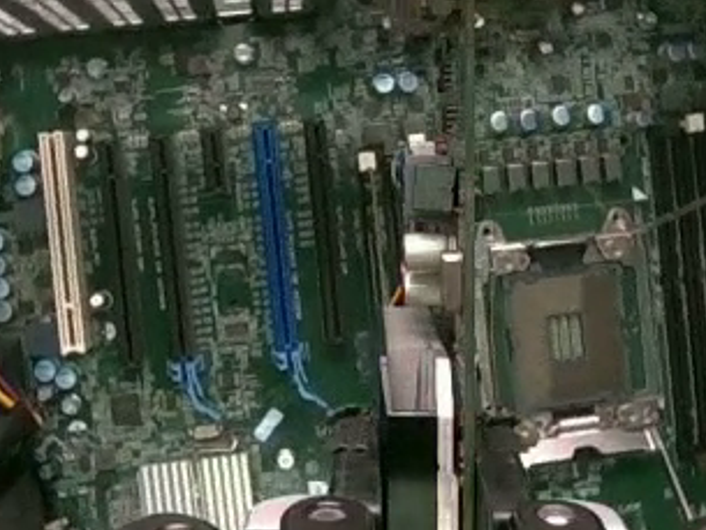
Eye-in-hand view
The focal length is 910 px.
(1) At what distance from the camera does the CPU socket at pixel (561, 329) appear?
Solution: 38.6 cm
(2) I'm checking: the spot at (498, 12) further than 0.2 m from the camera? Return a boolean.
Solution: true
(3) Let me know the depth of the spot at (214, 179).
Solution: 35.9 cm
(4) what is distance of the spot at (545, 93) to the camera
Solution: 37.8 cm
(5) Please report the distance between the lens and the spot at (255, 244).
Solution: 37.3 cm
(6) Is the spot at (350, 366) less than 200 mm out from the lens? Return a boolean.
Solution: false
